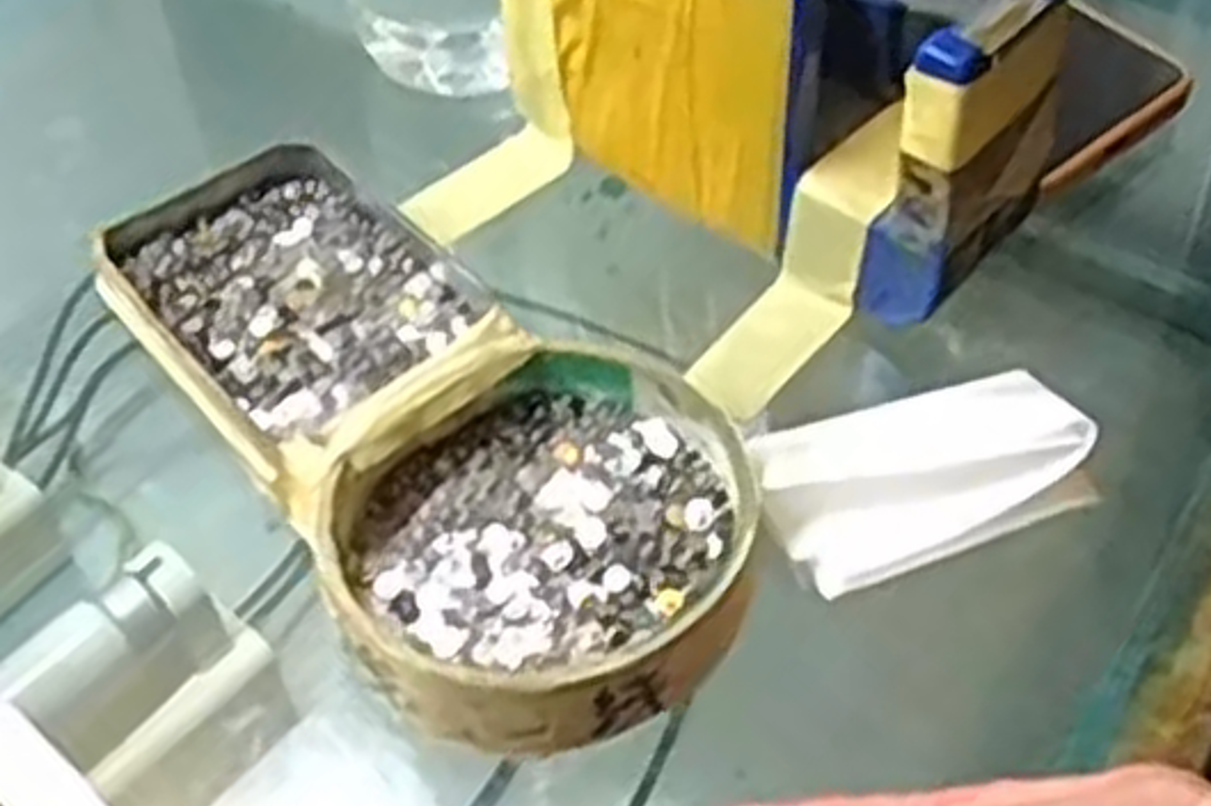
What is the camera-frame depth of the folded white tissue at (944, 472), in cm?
31.5
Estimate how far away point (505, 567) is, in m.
0.285
